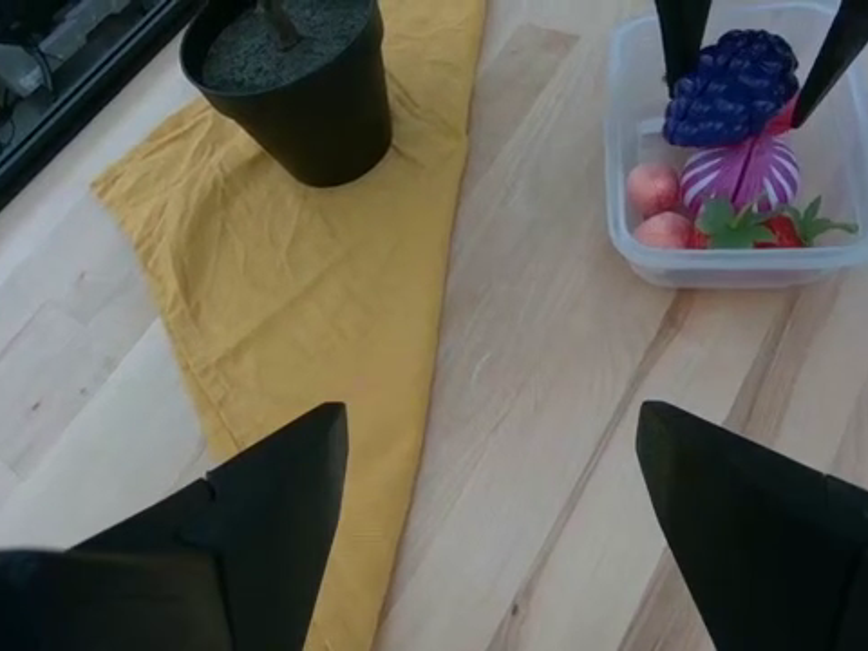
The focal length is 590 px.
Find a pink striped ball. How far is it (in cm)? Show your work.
Position in the image: (747, 172)
Opposite edges: (730, 147), (746, 204)
Size in the image = sqrt((746 - 730)^2 + (204 - 147)^2) = 59 px
Real size ≈ 3.1 cm
Depth = focal length * real size / size in the image = 590 * 3.1 / 59 = 31.0 cm
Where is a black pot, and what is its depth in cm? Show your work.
Position in the image: (317, 118)
Opposite edges: (203, 93), (386, 93)
Size in the image = 386 - 203 = 183 px
Real size ≈ 10.5 cm
Depth = focal length * real size / size in the image = 590 * 10.5 / 183 = 33.9 cm
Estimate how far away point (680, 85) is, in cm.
28.5
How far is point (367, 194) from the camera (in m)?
0.385
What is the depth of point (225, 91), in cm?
30.9
